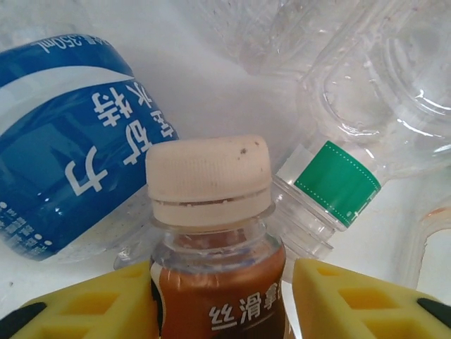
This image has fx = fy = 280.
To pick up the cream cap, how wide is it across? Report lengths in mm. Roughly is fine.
~20 millimetres
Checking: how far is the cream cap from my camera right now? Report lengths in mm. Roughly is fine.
~59 millimetres
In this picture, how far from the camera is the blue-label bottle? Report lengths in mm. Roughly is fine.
~67 millimetres
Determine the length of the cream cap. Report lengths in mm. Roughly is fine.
~29 millimetres
